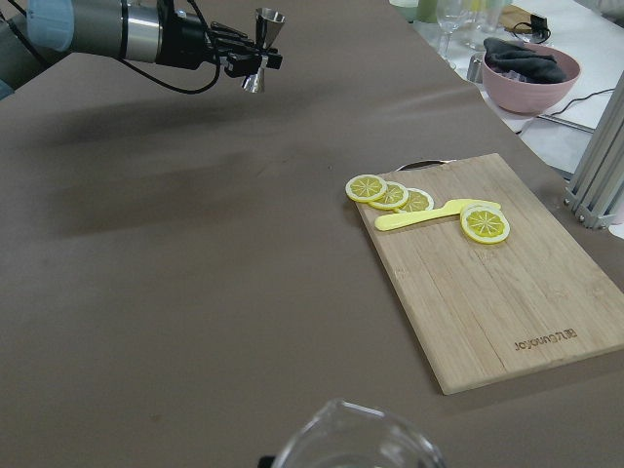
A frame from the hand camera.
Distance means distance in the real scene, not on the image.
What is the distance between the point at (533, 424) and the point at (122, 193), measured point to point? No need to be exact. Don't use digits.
Twenty-four inches.
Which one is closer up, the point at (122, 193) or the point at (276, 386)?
The point at (276, 386).
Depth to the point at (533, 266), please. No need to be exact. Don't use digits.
Twenty-one inches.
